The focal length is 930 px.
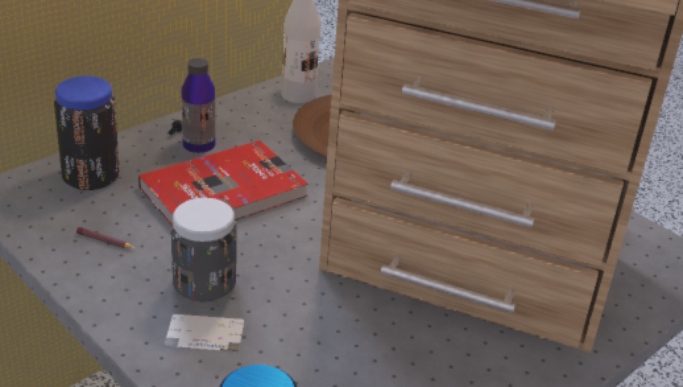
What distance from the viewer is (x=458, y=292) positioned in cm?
108.3

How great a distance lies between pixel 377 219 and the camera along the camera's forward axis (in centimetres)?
111.6

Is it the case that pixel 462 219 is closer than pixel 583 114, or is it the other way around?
pixel 583 114

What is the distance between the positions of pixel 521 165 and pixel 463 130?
0.241 feet

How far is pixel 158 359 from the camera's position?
1057 millimetres

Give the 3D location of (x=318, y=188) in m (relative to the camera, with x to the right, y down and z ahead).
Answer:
(-0.034, -0.008, 1.362)

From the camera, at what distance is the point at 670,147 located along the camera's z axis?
273.1cm

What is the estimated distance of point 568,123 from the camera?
0.959 meters

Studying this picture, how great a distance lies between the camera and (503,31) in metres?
0.933

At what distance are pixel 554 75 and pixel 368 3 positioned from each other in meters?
0.207

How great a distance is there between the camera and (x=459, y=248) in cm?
109.3

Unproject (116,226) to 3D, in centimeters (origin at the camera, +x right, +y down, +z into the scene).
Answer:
(-30.3, 4.4, 125.3)

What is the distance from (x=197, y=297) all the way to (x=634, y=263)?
0.590 meters

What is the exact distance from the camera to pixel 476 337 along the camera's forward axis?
112.4 cm

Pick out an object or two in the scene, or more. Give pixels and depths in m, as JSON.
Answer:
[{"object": "card", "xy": [205, 333], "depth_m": 1.096}, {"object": "bottle", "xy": [198, 108], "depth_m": 1.374}, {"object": "jar", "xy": [203, 248], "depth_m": 1.089}]

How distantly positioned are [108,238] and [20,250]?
11.2cm
